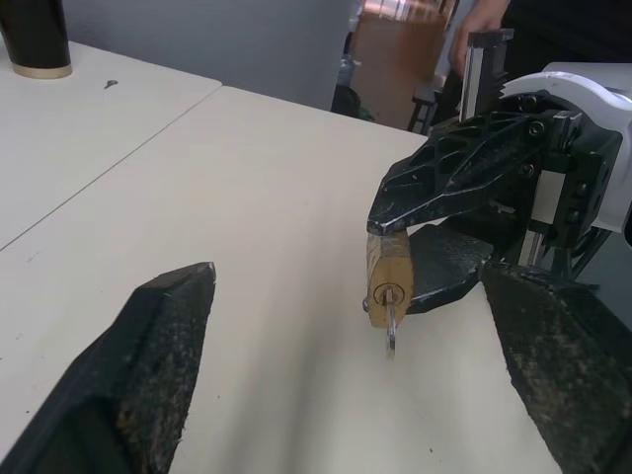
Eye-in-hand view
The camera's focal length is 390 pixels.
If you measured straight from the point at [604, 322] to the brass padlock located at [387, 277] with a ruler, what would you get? The distance separating the point at [604, 322] and the brass padlock located at [387, 277] is roughly 5 centimeters.
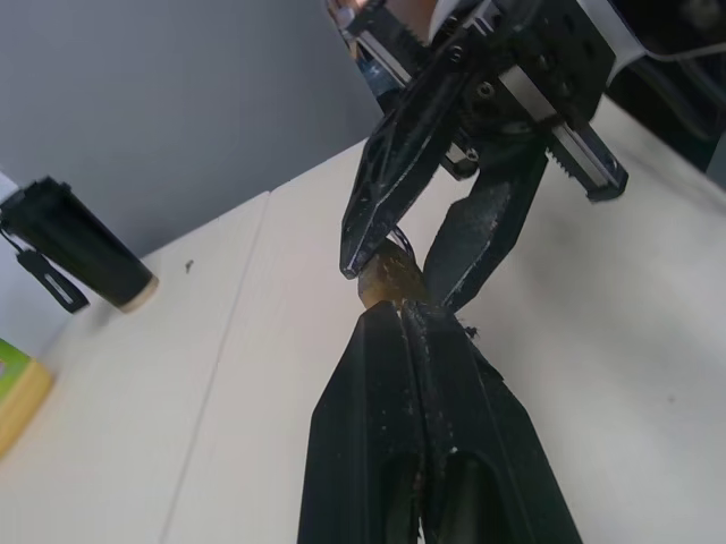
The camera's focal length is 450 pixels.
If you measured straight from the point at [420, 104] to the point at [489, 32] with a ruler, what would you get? The distance separating the point at [420, 104] and the point at [489, 32] is roughly 3 centimeters.
